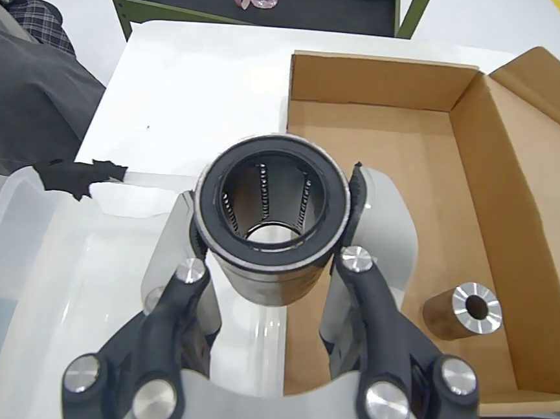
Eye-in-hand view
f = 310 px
Input: In the picture, is moving to the small metal cylinder at pixel <469, 310> from the centre a move away from or towards the left edge?
Output: away from
Input: In photo terms, if a rope tied to the small metal cylinder at pixel <469, 310> is pulled leftwards, does the small metal cylinder at pixel <469, 310> move away from the centre or toward the centre?
Output: toward the centre
